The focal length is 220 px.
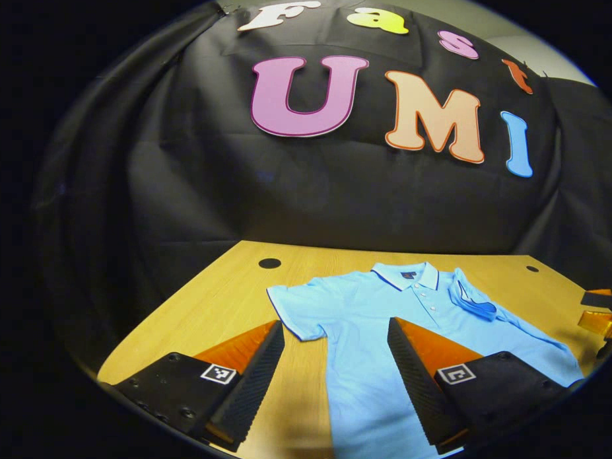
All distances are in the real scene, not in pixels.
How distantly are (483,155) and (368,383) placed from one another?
71.2cm

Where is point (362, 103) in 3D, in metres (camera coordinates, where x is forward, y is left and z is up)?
(0.458, -0.133, 0.387)

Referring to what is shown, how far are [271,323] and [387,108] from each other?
0.60m

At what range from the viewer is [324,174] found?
1.732ft

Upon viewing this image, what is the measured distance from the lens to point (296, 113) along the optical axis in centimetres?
48.8

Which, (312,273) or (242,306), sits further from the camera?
(312,273)

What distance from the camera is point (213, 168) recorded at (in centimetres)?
55.2

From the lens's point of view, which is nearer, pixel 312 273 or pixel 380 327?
pixel 380 327

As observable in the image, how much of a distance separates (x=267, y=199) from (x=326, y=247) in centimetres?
22.9

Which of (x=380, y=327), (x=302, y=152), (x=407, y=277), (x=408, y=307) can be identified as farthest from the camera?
(x=302, y=152)

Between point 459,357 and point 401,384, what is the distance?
0.15m

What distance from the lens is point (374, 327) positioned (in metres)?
0.27

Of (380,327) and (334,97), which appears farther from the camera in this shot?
(334,97)

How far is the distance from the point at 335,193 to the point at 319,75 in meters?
0.40

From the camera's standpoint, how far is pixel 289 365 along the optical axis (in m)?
0.20

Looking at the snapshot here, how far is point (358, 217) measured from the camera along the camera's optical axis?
554 mm

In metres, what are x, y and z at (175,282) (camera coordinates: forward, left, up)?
(0.640, 0.480, -0.207)

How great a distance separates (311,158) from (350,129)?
0.14 m

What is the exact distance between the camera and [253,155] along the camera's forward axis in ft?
1.75

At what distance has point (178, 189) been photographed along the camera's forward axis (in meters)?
0.57

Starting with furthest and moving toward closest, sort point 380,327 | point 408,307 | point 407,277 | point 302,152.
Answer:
point 302,152 → point 407,277 → point 408,307 → point 380,327

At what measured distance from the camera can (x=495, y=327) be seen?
209 mm

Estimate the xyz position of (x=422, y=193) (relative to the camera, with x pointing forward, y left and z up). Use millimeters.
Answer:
(506, -315, 117)
